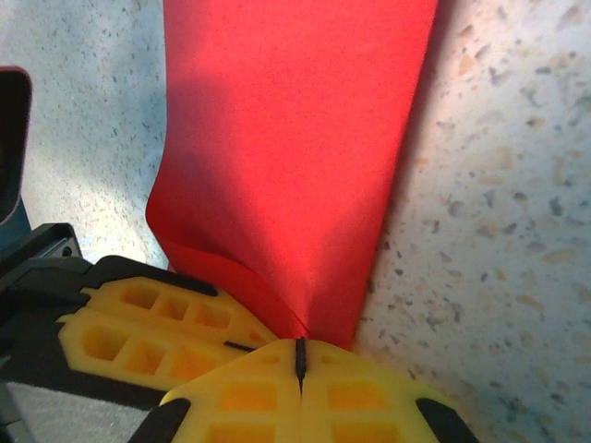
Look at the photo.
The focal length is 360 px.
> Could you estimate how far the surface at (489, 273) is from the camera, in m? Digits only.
0.060
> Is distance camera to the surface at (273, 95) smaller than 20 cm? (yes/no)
Yes.
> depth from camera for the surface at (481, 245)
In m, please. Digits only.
0.060
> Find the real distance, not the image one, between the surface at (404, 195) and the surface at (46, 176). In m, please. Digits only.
0.400
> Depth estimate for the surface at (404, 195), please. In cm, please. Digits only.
6.9
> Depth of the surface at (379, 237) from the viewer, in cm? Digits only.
7.6
